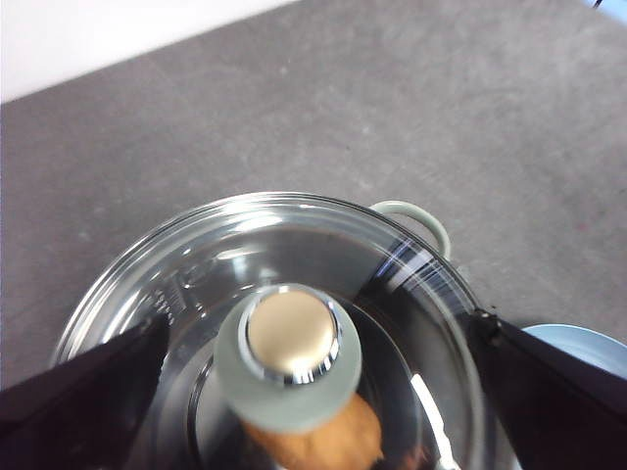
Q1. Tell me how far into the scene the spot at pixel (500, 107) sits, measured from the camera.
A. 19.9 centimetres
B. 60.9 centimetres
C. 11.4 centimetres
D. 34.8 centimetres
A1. B

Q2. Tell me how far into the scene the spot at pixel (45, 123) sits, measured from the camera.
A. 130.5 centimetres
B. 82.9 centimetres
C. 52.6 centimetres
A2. C

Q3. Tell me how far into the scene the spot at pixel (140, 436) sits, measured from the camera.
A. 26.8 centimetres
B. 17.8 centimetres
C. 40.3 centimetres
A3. A

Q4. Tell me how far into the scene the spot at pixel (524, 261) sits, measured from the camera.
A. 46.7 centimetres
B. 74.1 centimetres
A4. A

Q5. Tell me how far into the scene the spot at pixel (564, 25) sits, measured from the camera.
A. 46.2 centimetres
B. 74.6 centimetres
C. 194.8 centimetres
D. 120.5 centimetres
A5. B

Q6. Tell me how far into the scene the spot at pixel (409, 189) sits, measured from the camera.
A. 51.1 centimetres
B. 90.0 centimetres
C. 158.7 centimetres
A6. A

